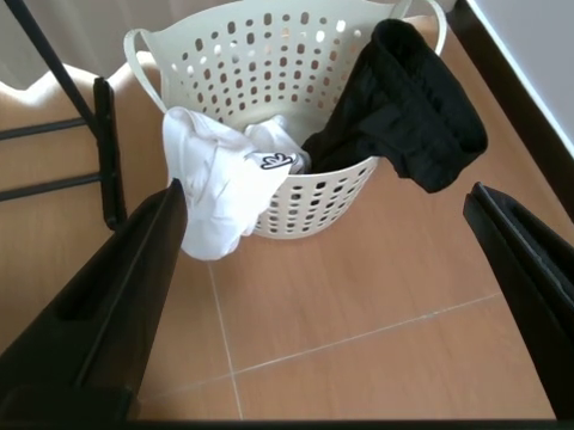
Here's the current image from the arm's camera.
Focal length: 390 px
Is it pixel (295,333) or pixel (365,229) that's farther from the camera?
pixel (365,229)
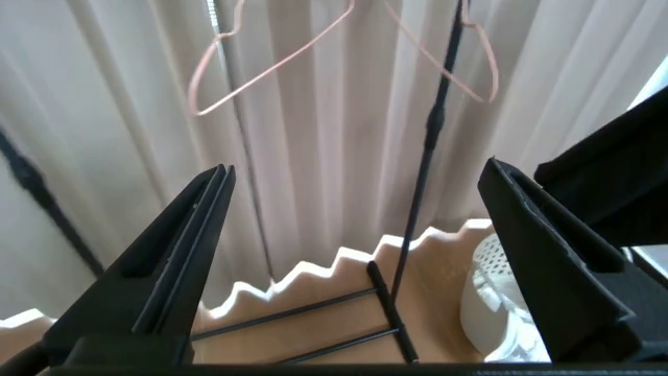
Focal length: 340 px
Is it pixel (485,100) or pixel (205,160) that's farther from the camera?
pixel (485,100)
